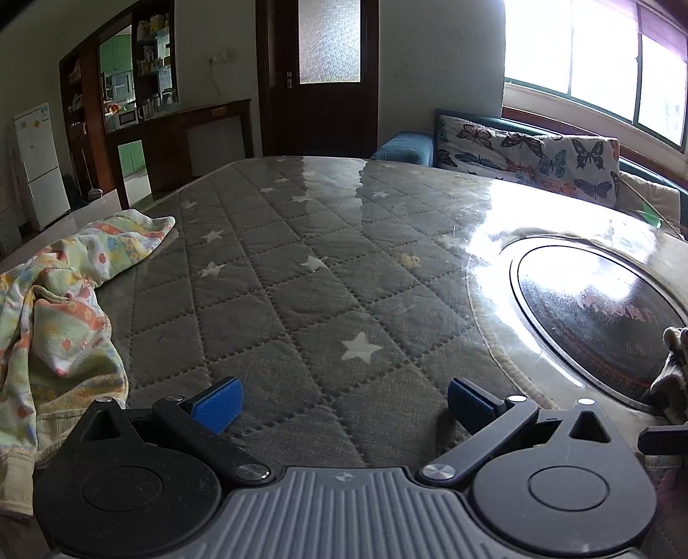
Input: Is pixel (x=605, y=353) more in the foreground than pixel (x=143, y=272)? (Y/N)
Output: Y
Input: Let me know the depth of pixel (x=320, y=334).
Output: 18.2 cm
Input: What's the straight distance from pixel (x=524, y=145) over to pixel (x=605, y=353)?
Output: 173.1 cm
